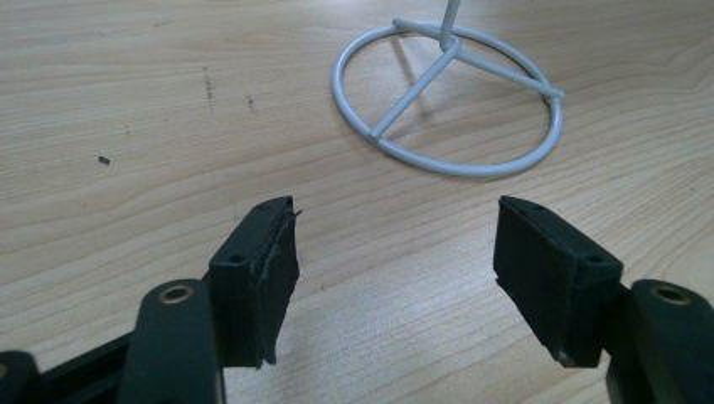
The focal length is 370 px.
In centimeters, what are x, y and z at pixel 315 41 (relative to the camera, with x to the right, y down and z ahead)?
(-2.8, -10.7, 24.1)

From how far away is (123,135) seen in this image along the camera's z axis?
0.183 meters

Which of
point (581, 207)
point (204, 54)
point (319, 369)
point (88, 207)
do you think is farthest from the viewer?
point (204, 54)

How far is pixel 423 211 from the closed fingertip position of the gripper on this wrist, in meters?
0.061

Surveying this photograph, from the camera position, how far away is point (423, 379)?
0.425ft

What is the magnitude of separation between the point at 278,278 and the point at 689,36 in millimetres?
372

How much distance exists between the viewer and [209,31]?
23.9cm

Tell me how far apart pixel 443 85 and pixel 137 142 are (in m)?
0.174

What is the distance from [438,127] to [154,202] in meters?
0.148

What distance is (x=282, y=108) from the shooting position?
0.666 feet

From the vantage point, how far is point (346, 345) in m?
0.134

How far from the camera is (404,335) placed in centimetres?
13.8

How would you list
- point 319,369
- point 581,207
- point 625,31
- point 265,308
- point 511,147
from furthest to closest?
point 625,31 > point 511,147 > point 581,207 > point 319,369 > point 265,308

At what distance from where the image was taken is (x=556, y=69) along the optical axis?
0.802 ft

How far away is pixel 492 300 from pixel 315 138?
11.5cm

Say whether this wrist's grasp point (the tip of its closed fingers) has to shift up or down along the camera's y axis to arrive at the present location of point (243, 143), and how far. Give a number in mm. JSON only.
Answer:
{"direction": "up", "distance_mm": 37}

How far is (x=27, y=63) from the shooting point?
0.684ft

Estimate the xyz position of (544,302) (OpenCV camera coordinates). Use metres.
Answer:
(0.040, 0.022, 0.078)

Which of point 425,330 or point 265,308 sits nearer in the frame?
point 265,308

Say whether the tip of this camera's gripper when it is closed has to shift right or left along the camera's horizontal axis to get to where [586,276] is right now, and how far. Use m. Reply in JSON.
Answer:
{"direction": "right", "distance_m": 0.033}

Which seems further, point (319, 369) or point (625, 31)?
point (625, 31)

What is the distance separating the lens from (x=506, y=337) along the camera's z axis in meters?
0.140

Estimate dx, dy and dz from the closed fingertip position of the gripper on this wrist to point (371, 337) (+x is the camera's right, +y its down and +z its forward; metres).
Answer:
(-0.004, 0.043, 0.023)

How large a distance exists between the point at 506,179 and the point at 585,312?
125mm

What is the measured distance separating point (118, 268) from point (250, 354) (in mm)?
104

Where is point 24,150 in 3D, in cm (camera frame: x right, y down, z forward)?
(-15.9, -2.5, 17.4)

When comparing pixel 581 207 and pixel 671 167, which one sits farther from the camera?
pixel 671 167
